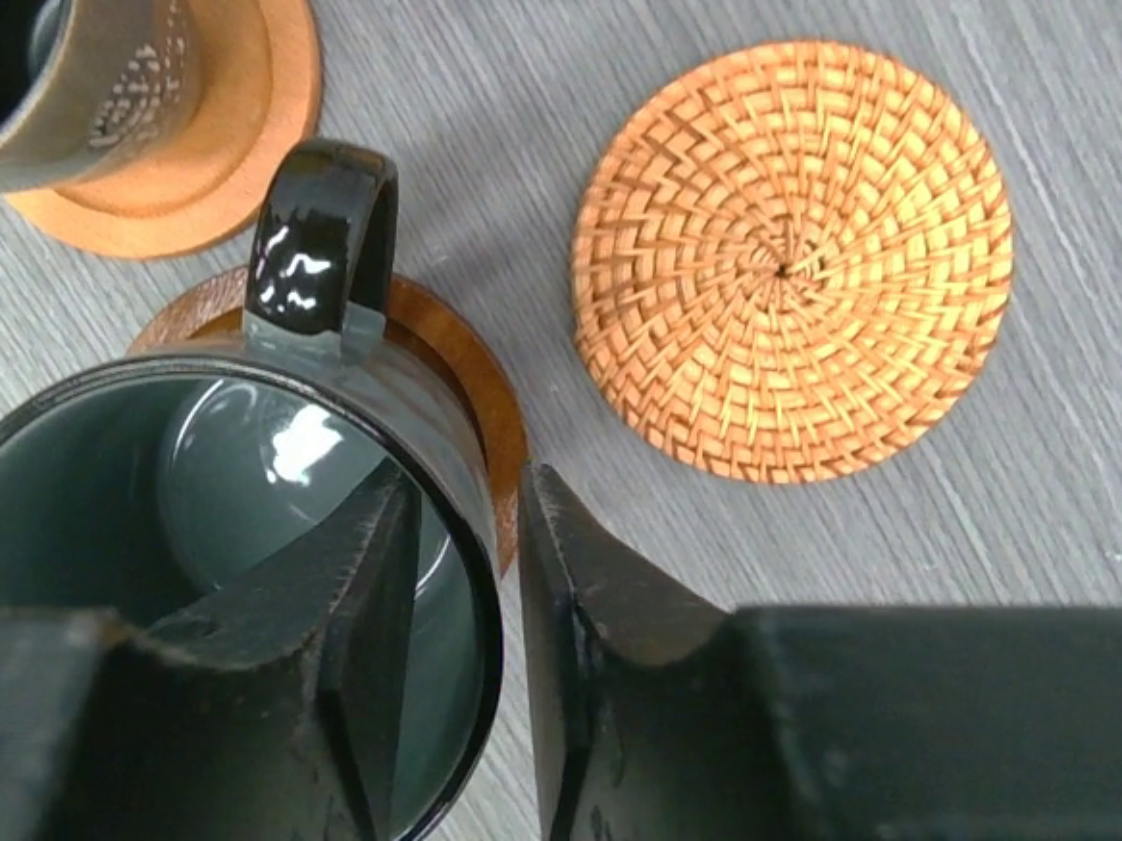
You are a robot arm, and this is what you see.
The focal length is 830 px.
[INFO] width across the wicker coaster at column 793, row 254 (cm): 10.6
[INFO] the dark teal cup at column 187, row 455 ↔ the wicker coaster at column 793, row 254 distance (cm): 15.5
